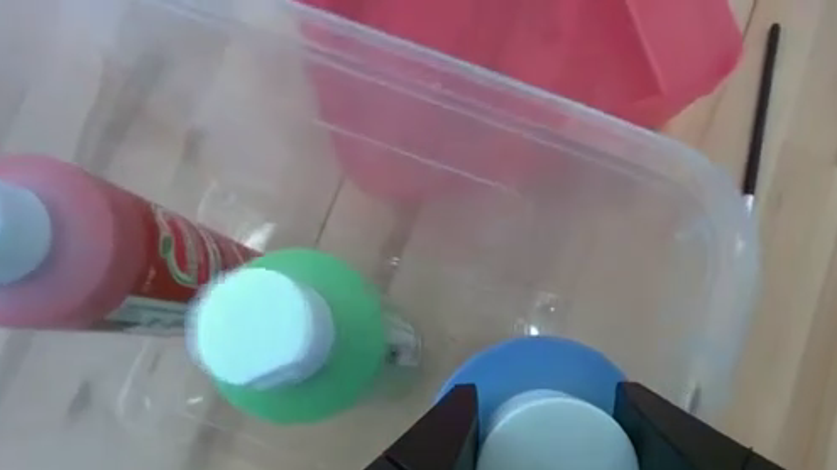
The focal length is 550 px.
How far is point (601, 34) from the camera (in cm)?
31.1
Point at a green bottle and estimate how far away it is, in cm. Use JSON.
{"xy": [298, 337], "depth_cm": 12.1}
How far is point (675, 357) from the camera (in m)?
0.154
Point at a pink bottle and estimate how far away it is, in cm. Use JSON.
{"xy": [80, 259], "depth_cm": 14.7}
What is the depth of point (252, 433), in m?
0.278
